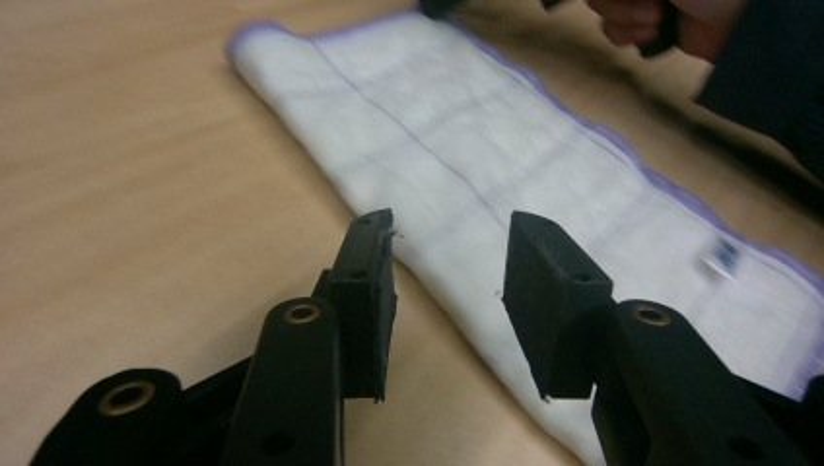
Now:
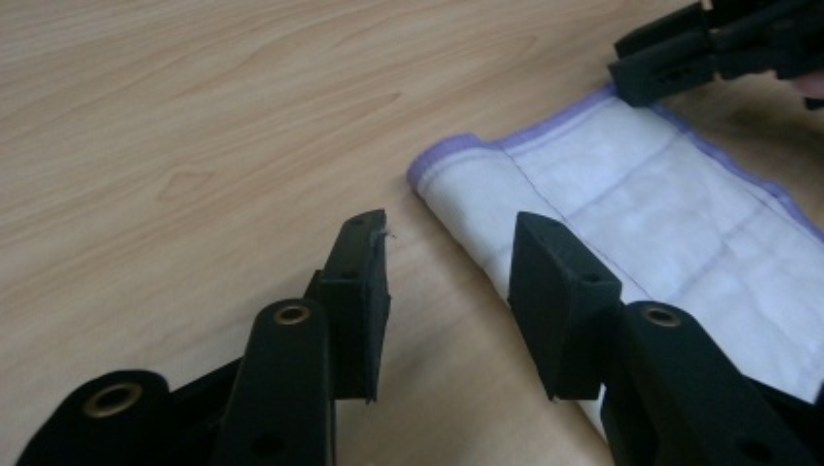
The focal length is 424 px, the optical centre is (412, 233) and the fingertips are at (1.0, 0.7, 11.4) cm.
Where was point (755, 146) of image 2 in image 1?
[527, 51]
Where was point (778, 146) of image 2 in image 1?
[546, 52]
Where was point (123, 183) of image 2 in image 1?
out of view
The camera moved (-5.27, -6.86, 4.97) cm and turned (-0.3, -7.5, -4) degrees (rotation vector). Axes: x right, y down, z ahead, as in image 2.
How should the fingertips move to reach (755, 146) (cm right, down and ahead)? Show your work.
In image 1: (527, 51)
Lens distortion: small
Corrected for the turn = (527, 51) rotated by (0.3, 7.5, 4) degrees = (603, 50)
Disparity in x = 603 − 755 = -152 px
Pixels from centre = 603 − 412 = 191 px
Depth = (focal length × move right − pixels from centre × move ahead) / disparity = (424 × (-5.27) − 191 × 4.97) / (-152) = (-2234.48 − 949.27) / (-152) = -3183.75 / (-152) = 20.9 cm
Right of the camera ≈ 17.1 cm
Down from the camera ≈ -4.4 cm
From the fingertips = (right, down, depth) − fingertips = (17.1, -4.4, 20.9) − (1.0, 0.7, 11.4) = (16.1, -5.1, 9.5) cm
Between the fingers? no
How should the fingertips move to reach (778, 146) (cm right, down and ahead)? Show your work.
In image 1: (546, 52)
Lens distortion: small
Corrected for the turn = (546, 52) rotated by (0.3, 7.5, 4) degrees = (624, 52)
Disparity in x = 624 − 778 = -154 px
Pixels from centre = 624 − 412 = 212 px
Depth = (focal length × move right − pixels from centre × move ahead) / disparity = (424 × (-5.27) − 212 × 4.97) / (-154) = (-2234.48 − 1053.64) / (-154) = -3288.12 / (-154) = 21.4 cm
Right of the camera ≈ 18.7 cm
Down from the camera ≈ -4.4 cm
From the fingertips = (right, down, depth) − fingertips = (18.7, -4.4, 21.4) − (1.0, 0.7, 11.4) = (17.7, -5.1, 10.0) cm
Between the fingers? no
